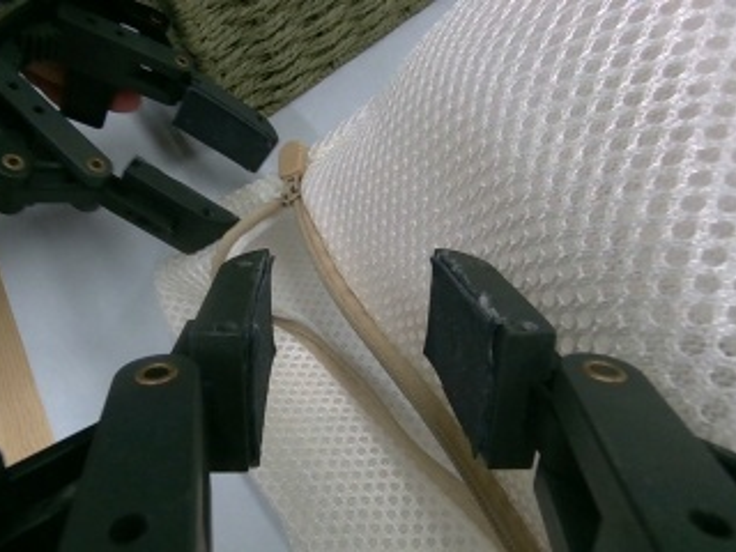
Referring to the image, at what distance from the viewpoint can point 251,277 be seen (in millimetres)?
91

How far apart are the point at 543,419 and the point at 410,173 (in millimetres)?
90

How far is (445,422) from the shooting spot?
0.421 feet

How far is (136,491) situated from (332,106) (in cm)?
22.7

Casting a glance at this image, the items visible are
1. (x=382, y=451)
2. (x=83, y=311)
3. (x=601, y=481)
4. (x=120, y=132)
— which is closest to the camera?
(x=601, y=481)

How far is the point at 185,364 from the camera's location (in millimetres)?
70

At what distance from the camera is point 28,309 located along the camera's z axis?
22.4 cm

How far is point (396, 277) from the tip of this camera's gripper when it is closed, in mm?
34

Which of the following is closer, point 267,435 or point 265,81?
point 267,435

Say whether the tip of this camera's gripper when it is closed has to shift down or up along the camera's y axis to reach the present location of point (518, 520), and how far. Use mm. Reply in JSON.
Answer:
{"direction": "down", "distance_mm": 49}

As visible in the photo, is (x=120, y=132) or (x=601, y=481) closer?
(x=601, y=481)

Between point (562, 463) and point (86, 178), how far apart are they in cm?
14.2

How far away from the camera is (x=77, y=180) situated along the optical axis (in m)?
0.144

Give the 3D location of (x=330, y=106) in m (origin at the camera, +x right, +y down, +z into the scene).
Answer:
(-0.020, -0.085, 0.250)

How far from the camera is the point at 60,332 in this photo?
21.6 cm

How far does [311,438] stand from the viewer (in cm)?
17.8

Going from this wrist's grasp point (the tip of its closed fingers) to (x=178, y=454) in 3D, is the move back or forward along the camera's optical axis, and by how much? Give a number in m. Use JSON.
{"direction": "back", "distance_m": 0.058}

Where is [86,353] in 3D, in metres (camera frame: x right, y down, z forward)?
(-0.124, 0.034, 0.209)

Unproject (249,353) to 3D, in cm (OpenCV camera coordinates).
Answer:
(-1.8, 1.2, 7.4)

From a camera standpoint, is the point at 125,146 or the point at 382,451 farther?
the point at 125,146

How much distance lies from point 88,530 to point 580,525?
0.057 metres

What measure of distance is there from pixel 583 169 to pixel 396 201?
5.3 centimetres

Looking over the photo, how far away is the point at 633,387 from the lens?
7.0cm

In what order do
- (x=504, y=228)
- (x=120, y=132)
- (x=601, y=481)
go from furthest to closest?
1. (x=120, y=132)
2. (x=504, y=228)
3. (x=601, y=481)

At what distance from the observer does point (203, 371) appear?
0.238 ft

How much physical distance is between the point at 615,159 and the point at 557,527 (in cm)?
7.9

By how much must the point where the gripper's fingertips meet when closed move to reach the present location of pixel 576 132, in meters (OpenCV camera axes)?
(0.049, -0.039, 0.006)
